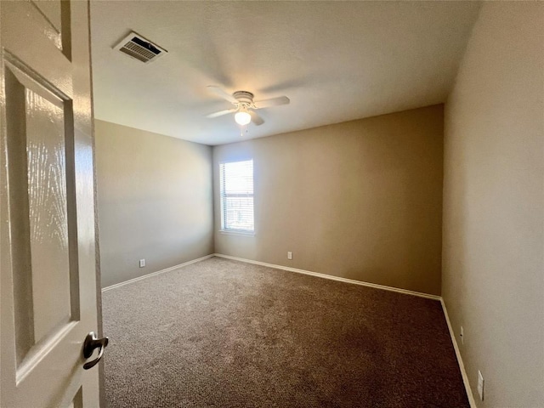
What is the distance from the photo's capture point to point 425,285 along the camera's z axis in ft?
9.66

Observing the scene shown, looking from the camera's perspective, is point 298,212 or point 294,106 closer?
point 294,106

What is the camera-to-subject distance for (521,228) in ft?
2.85

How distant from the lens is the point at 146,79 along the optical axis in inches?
83.0

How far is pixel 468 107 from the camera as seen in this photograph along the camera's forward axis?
1649 millimetres

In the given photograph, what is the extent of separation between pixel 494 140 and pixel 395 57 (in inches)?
43.4

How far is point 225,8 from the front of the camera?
1.33 metres

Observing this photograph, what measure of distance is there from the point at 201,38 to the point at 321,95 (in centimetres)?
140

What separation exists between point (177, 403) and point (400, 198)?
3.17 meters

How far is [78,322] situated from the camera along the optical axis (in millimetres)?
662

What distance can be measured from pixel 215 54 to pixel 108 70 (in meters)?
0.98

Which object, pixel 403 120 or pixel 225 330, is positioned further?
pixel 403 120

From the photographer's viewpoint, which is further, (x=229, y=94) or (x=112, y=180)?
(x=112, y=180)

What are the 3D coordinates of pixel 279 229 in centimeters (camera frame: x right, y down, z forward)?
(13, 48, 414)

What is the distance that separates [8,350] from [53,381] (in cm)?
21

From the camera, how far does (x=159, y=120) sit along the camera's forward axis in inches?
128

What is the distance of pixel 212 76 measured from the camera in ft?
6.72

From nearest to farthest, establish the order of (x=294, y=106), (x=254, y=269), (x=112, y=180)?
(x=294, y=106) → (x=112, y=180) → (x=254, y=269)

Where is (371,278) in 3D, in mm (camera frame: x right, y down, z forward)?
(1456, 1093, 3314)

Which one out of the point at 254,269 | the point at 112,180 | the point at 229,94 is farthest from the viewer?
the point at 254,269

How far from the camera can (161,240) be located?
405cm

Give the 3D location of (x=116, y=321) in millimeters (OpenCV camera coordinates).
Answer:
(-1700, 1290, 2471)

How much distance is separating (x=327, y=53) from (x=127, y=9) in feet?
4.46
